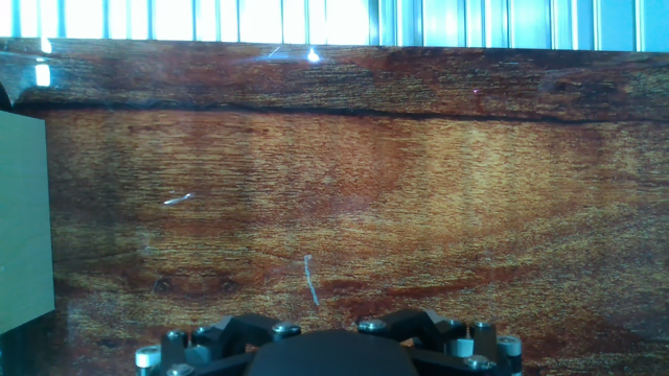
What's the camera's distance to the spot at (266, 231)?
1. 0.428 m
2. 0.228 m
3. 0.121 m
1
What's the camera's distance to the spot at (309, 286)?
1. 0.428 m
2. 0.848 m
1
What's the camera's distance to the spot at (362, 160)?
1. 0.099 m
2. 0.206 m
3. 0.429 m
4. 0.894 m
3
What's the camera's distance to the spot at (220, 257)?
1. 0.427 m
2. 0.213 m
1
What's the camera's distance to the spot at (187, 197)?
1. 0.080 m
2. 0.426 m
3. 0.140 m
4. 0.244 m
2
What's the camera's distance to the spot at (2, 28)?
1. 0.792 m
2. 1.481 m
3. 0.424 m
3
